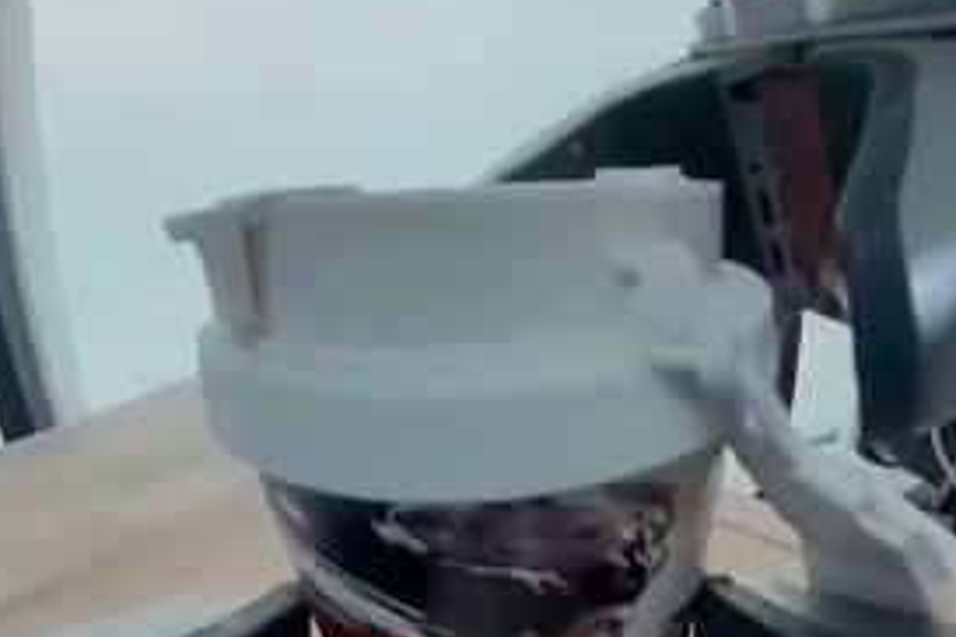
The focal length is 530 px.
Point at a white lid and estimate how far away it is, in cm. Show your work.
Location: (439, 344)
Edges: (441, 189), (458, 500)
Size in the image = sqrt((458 - 441)^2 + (500 - 189)^2) = 311 px
True size: about 3.6 cm
Distance from the camera = focal length * true size / size in the image = 530 * 3.6 / 311 = 6.1 cm
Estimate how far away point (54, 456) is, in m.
0.39
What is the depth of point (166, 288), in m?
0.88
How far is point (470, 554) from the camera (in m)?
0.07
